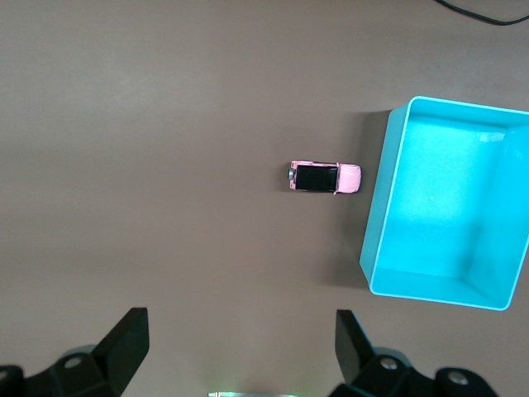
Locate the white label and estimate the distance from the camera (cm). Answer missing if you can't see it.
missing
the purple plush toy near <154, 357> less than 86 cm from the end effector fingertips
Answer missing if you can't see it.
missing
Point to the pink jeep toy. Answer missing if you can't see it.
<323, 178>
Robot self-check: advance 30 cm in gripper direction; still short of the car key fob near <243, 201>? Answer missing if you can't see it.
missing
